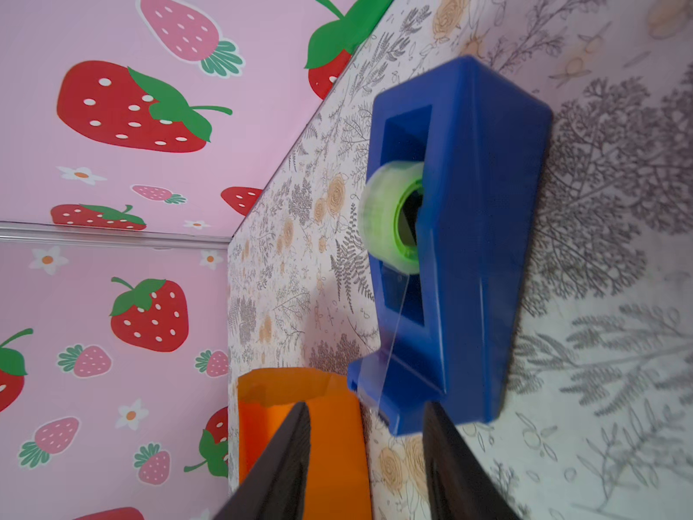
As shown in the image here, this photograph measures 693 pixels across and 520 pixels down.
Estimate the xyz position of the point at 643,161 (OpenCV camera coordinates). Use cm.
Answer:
(11.5, -3.6, 10.4)

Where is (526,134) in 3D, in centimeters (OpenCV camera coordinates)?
(7.9, -5.1, 12.1)

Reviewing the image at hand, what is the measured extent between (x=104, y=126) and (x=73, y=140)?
6.8cm

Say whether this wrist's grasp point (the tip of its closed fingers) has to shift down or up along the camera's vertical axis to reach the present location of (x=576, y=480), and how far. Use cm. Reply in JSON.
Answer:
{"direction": "down", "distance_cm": 4.1}

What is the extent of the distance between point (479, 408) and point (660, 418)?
66 millimetres

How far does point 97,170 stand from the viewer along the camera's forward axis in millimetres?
538

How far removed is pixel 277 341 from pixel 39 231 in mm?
671

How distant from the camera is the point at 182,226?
2.668 feet

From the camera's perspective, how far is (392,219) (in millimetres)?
114

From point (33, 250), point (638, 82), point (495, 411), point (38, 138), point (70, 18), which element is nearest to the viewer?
point (638, 82)

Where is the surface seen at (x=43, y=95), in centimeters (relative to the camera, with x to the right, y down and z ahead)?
(-36.7, -18.9, 37.7)

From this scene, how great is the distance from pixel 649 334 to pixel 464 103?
0.11m

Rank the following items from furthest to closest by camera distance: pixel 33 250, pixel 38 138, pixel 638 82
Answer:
1. pixel 33 250
2. pixel 38 138
3. pixel 638 82

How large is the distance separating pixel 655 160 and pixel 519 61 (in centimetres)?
8.1

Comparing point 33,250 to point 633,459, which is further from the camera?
point 33,250

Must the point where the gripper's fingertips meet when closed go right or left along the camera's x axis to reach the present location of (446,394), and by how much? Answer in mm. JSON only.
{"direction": "right", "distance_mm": 40}

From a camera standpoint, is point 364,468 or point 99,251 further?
point 99,251

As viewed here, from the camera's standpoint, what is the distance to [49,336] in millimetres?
707

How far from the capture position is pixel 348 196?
11.57 inches

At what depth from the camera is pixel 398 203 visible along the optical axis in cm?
11.4

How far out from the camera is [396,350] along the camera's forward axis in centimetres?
15.7

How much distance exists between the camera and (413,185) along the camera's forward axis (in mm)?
116

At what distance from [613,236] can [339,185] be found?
0.790 ft

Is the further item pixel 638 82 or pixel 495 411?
pixel 495 411

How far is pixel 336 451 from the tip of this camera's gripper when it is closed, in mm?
170

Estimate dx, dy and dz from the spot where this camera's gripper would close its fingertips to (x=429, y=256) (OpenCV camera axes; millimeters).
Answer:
(28, -50, 19)

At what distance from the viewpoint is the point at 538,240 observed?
0.448 ft
